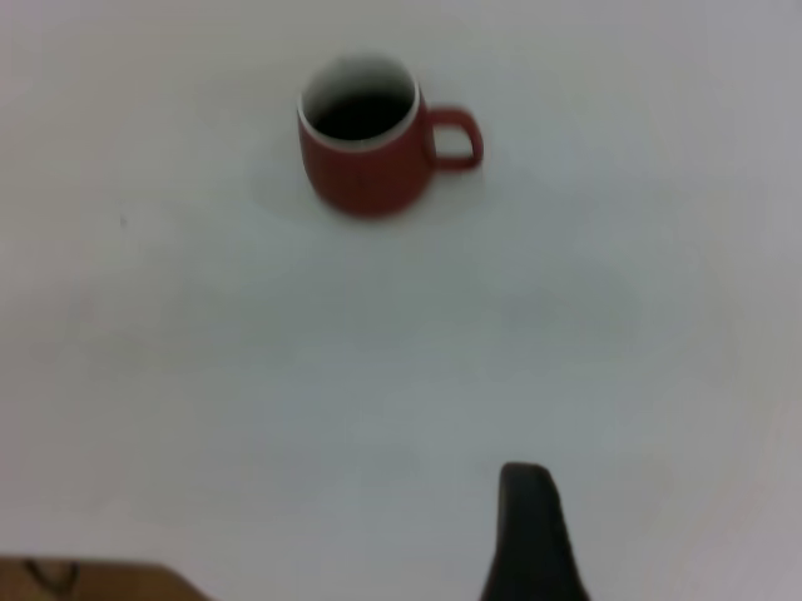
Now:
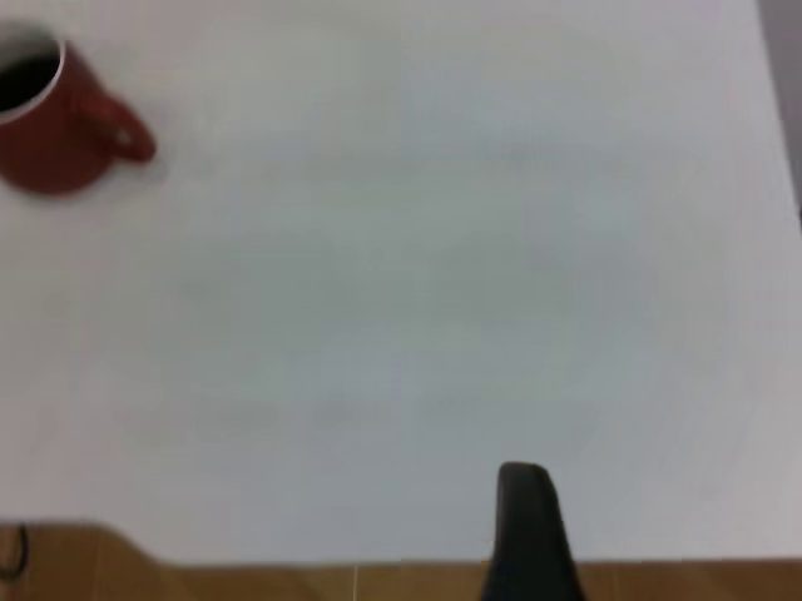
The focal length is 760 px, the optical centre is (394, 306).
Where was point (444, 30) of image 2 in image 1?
[506, 100]
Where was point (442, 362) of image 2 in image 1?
[502, 431]
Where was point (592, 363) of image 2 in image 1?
[656, 438]
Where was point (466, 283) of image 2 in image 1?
[527, 351]
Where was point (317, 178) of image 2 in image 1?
[379, 243]
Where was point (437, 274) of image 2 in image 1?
[497, 341]
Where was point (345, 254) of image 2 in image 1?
[405, 319]
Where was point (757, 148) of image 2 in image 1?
out of view
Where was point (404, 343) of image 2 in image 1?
[462, 410]
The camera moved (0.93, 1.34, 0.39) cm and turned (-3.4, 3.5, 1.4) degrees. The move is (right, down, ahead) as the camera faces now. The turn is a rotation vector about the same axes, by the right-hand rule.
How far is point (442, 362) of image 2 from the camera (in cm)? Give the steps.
Same point in image 1: (502, 431)
Lens distortion: small
With the camera's turn undone = (502, 431) rotated by (3.4, -3.5, -1.4) degrees = (457, 382)
Disparity in y = 382 - 362 = 20 px
Pixels from centre = 382 - 306 = 76 px
Depth = (focal length · move down - pixels from centre · move ahead) / disparity = (760 · 1.34 - 76 · 0.39) / 20 = (1018.4 - 29.64) / 20 = 988.76 / 20 = 49.4 cm
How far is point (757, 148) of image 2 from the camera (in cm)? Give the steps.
Same point in image 1: out of view, so can't triangulate
Depth ≈ 55.9 cm
